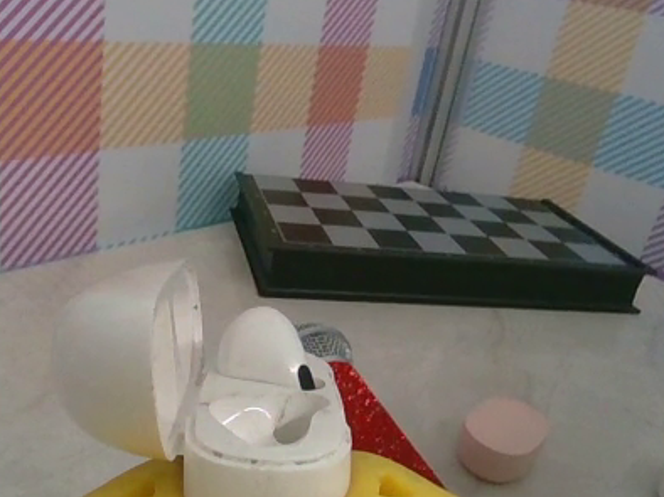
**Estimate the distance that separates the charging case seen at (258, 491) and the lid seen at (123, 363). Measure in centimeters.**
2.0 centimeters.

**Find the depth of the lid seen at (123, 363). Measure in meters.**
0.070 meters.

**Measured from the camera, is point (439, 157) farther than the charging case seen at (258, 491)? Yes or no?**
Yes.

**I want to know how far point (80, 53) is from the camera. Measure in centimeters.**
48.4 centimeters.

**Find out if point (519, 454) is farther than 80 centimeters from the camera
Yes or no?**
No.

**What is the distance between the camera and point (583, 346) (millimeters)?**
551 millimeters.

